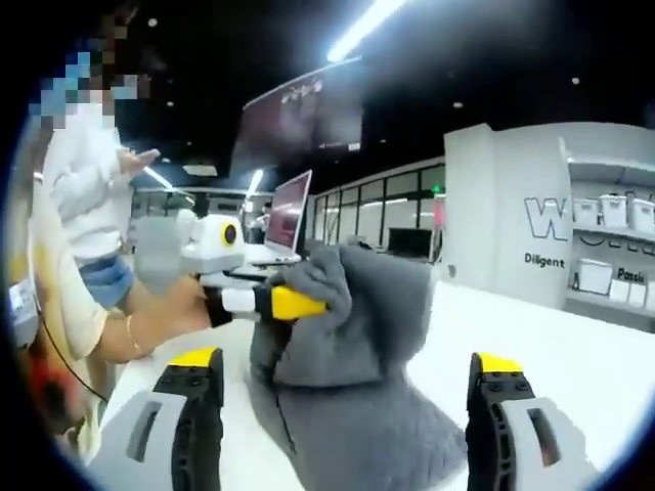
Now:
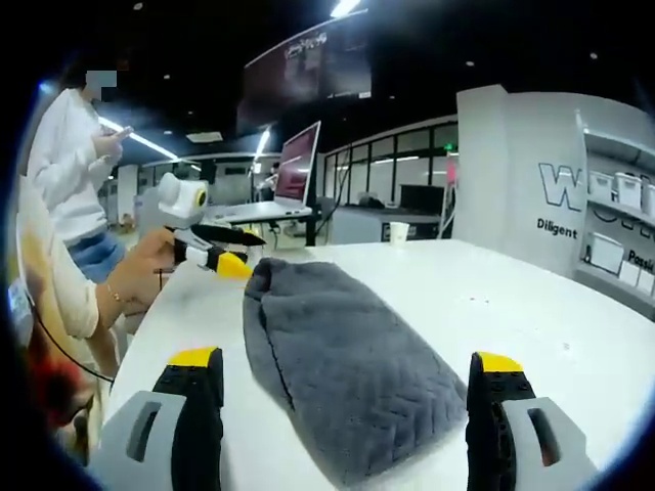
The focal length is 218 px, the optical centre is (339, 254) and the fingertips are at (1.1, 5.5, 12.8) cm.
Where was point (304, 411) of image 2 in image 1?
[306, 456]
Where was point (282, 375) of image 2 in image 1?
[286, 424]
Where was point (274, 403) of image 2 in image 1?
[276, 445]
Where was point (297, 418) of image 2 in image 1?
[298, 462]
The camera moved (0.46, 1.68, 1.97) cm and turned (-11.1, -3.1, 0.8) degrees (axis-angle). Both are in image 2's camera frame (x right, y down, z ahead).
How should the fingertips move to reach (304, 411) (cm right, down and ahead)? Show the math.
Match in image 1: (306, 456)
Lens distortion: too large to triangulate
Depth by eye ≈ 14.7 cm
Right of the camera ≈ -3.0 cm
Down from the camera ≈ 13.3 cm
From the fingertips = (right, down, depth) - fingertips = (-3.0, 13.3, 14.7) - (1.1, 5.5, 12.8) = (-4.1, 7.8, 1.9) cm
Would the fingertips close on that exact spot? no
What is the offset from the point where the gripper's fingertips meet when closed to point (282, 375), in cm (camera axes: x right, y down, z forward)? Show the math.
Match in image 1: (286, 424)
Lens distortion: too large to triangulate
Depth by eye ≈ 18.2 cm
Right of the camera ≈ -5.5 cm
Down from the camera ≈ 11.7 cm
From the fingertips = (right, down, depth) - fingertips = (-5.5, 11.7, 18.2) - (1.1, 5.5, 12.8) = (-6.6, 6.2, 5.4) cm
Would the fingertips close on that exact spot? no
